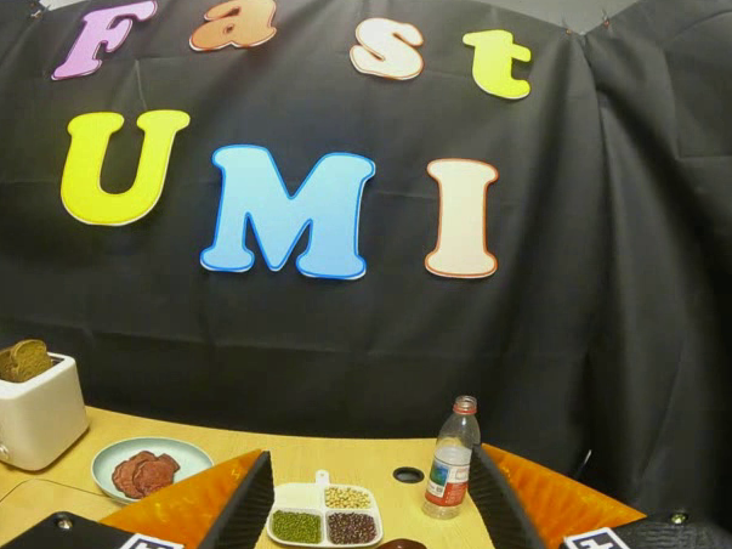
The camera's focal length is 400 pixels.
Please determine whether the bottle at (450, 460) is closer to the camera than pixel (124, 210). Yes
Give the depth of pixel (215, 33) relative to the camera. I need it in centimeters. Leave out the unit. 77.0
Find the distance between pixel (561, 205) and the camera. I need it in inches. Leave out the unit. 33.1
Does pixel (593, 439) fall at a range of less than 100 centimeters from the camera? Yes
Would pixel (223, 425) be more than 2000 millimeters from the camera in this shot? No
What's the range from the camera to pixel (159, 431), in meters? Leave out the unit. 0.639
